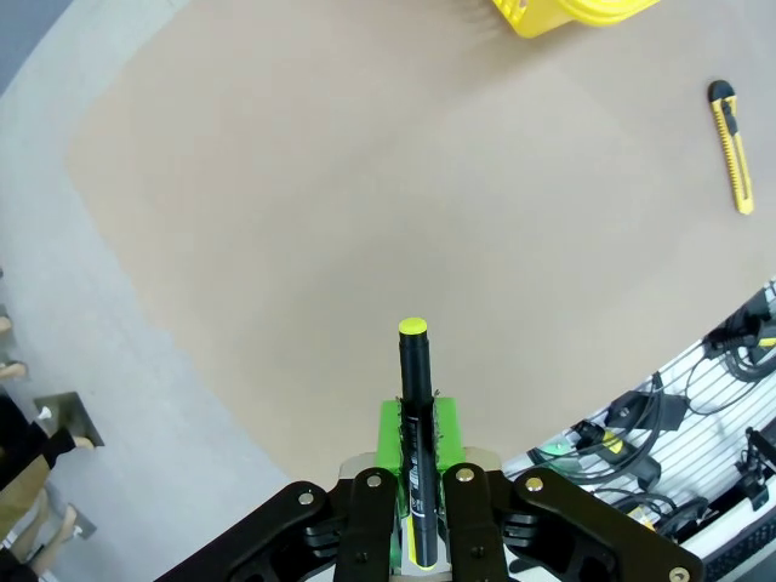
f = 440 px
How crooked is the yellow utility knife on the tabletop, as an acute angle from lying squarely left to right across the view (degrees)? 74°
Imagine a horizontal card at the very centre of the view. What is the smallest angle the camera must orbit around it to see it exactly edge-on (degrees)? 73°
